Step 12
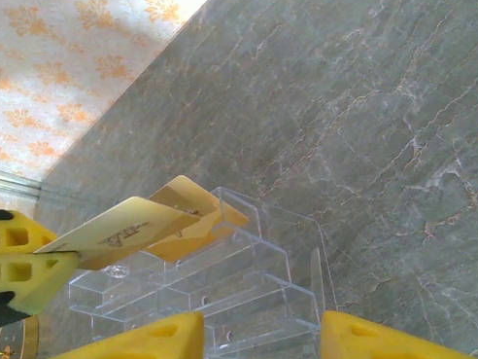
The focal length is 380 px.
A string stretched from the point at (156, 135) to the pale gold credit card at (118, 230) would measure 31.6 cm.
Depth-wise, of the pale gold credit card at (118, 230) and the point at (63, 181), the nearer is the pale gold credit card at (118, 230).
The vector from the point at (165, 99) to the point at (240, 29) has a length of 14.8 cm.
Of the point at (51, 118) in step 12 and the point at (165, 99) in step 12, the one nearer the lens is the point at (165, 99) in step 12.
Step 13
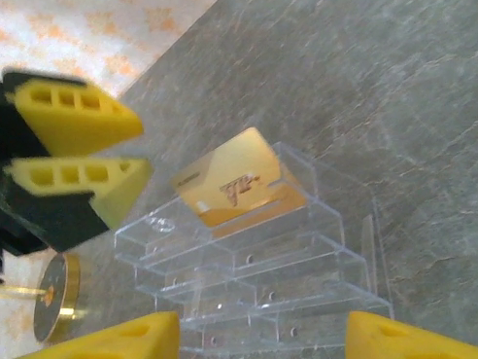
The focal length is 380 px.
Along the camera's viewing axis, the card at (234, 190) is 24.9 cm out.
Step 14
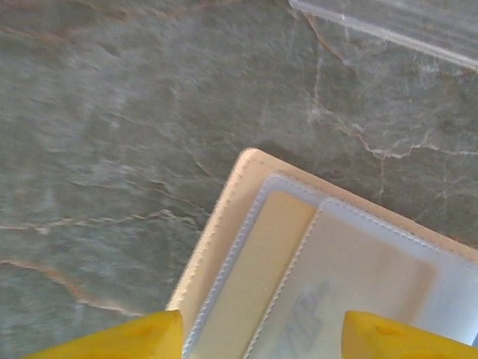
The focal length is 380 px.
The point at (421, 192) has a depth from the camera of 11.6 cm.
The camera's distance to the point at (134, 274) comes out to 13.5 cm.
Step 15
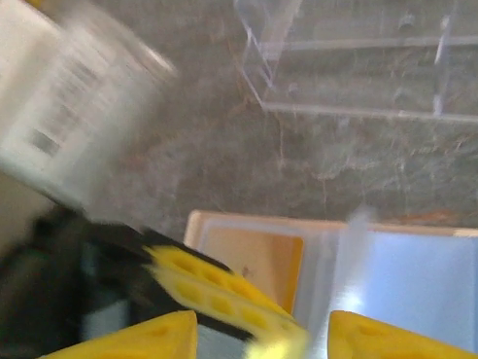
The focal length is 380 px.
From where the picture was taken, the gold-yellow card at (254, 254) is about 19.0 cm away.
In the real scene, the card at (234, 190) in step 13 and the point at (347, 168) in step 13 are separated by 9.7 cm, point to point.
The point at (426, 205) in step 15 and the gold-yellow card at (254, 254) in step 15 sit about 8.4 cm from each other.
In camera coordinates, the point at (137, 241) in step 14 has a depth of 13.6 cm.
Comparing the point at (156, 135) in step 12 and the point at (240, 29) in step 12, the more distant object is the point at (156, 135) in step 12.
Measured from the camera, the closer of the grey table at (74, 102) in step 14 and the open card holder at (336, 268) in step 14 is the open card holder.
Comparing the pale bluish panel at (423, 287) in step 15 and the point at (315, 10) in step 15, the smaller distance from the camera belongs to the pale bluish panel at (423, 287) in step 15.
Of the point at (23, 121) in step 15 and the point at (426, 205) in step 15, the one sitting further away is the point at (426, 205) in step 15.
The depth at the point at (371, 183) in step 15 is 17.9 cm.
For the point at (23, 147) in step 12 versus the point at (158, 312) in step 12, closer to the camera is the point at (158, 312) in step 12.
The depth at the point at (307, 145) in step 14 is 12.7 cm.
